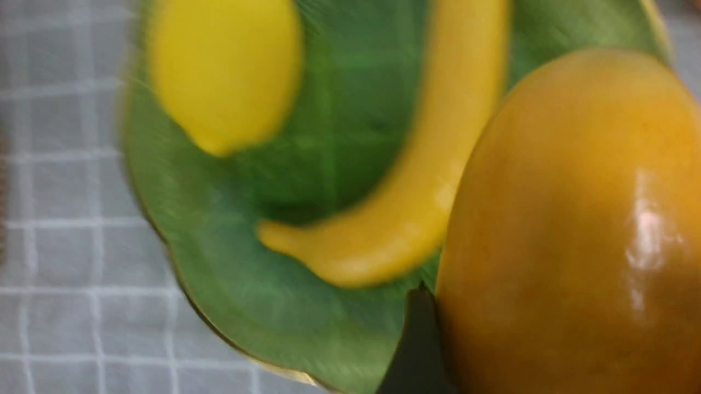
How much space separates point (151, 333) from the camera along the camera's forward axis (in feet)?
0.964

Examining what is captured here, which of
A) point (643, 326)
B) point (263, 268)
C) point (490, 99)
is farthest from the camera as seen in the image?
point (263, 268)

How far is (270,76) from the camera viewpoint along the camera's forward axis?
0.226 m

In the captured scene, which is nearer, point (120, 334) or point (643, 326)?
point (643, 326)

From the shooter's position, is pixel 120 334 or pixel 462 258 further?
pixel 120 334

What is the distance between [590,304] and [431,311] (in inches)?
1.19

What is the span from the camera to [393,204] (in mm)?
205

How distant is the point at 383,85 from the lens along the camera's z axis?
0.251 m

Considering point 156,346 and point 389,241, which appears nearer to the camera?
point 389,241

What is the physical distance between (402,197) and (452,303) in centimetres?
10.7

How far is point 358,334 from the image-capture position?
0.236 m

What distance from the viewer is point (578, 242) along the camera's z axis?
0.273 feet

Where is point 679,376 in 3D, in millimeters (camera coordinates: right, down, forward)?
(52, 28, 81)

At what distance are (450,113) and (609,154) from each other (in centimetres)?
11.4

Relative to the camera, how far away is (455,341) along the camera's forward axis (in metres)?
0.095

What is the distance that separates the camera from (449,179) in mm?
195

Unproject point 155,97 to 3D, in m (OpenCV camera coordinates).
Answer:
(-0.108, -0.057, 0.263)

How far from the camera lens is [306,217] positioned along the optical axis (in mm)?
259

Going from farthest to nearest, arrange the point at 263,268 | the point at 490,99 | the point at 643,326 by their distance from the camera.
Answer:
the point at 263,268 → the point at 490,99 → the point at 643,326

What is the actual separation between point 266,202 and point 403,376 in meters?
0.190

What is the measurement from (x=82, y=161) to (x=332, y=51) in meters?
0.174

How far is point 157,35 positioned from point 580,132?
0.197m

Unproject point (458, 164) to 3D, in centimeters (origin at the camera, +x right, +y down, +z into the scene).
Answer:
(3.8, -1.6, 19.3)
